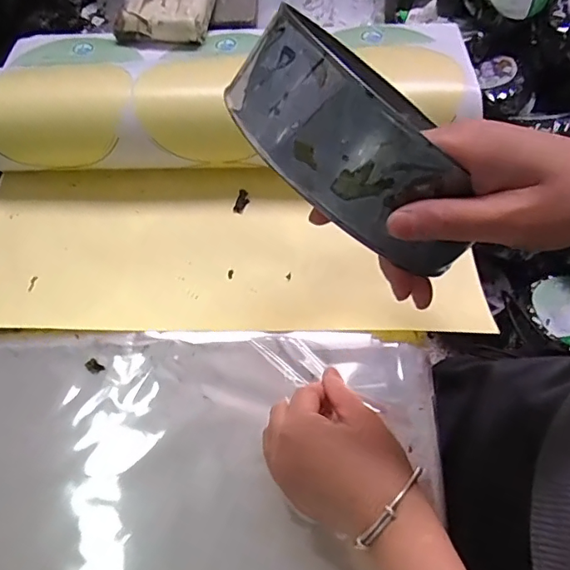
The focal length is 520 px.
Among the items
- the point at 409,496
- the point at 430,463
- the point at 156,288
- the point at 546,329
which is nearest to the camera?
the point at 409,496

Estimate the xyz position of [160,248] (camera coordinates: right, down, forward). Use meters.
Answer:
(-0.121, -0.035, 0.498)

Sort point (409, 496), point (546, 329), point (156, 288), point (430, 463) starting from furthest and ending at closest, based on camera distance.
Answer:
1. point (546, 329)
2. point (156, 288)
3. point (430, 463)
4. point (409, 496)

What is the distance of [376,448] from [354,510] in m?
0.040

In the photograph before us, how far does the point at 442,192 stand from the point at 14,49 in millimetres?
534

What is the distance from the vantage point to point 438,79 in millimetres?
516

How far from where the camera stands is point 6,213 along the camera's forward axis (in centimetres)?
51.7

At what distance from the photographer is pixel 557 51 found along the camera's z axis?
108.8 cm

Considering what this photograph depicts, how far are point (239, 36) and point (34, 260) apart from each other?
32.6 cm

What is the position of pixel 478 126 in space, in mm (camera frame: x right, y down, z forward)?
(93, -76, 254)

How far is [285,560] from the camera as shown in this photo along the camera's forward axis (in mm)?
401

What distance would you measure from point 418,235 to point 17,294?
14.97 inches

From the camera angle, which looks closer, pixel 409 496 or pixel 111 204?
pixel 409 496

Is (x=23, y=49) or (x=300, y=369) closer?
(x=300, y=369)

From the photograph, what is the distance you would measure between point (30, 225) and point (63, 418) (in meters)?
0.206

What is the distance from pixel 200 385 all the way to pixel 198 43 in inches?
14.66

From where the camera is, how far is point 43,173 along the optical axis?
1.754ft

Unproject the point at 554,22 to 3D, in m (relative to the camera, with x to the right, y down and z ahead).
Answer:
(0.544, -0.529, 1.080)

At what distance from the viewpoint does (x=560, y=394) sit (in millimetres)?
412

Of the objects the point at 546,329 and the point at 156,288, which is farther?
the point at 546,329

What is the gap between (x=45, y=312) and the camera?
18.18 inches

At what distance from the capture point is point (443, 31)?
0.578 meters

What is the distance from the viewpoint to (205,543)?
408 mm
